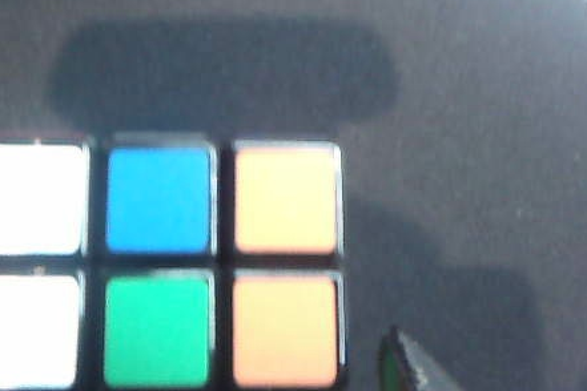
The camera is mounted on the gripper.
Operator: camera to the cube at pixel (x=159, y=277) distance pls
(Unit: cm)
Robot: Along the camera's viewing axis, the cube is 8.9 centimetres out.
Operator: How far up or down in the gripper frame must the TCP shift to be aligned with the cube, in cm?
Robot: In the gripper frame, the cube's up/down displacement from the approach line is 1.5 centimetres up.
